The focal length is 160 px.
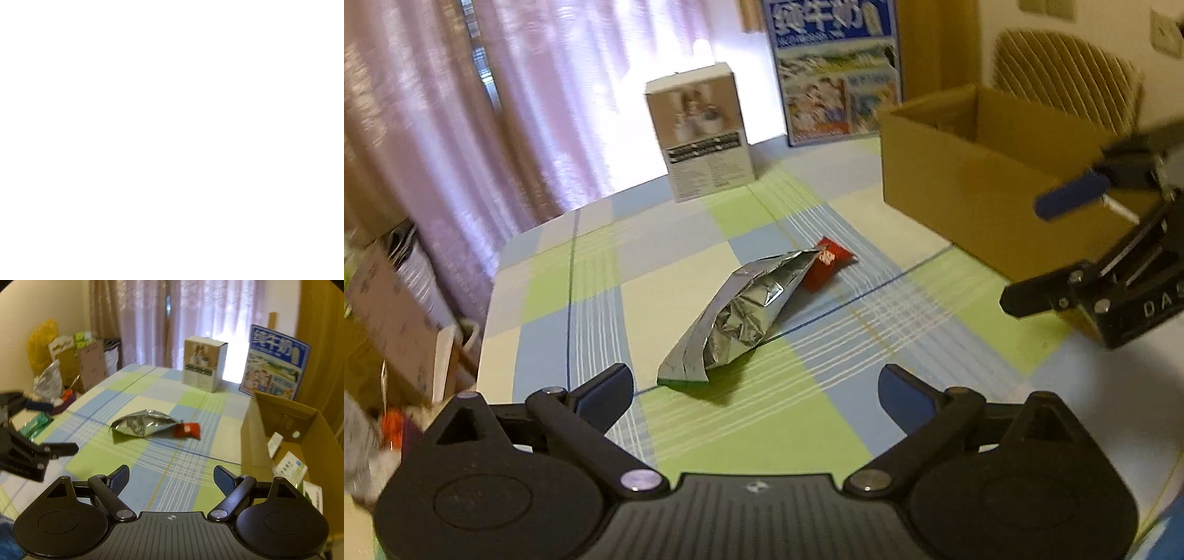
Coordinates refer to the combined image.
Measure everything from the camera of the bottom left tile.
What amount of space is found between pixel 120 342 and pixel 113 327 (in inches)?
9.11

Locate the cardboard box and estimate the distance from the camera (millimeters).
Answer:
[283,417], 334 millimeters

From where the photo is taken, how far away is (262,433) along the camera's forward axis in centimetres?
21.8

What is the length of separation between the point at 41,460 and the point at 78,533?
0.359 ft

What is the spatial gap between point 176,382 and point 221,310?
0.983 metres

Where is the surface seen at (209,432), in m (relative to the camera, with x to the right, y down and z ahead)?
(0.097, 0.008, 0.402)

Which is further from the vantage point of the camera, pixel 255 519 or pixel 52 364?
pixel 52 364

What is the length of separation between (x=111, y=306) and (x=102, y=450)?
166.9 centimetres

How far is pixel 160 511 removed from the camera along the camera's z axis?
0.248 m

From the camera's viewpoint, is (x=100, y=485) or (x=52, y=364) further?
(x=52, y=364)

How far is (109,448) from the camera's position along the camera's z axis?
1.144 ft

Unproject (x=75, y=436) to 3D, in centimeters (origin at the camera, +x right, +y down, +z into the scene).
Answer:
(-25.2, 1.9, 37.2)

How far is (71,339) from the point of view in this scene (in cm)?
112.1

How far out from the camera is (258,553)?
0.034m

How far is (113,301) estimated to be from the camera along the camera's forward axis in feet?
3.914

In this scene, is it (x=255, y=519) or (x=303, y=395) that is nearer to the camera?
(x=255, y=519)

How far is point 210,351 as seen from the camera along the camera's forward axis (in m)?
0.466

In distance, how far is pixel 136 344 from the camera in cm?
142.5
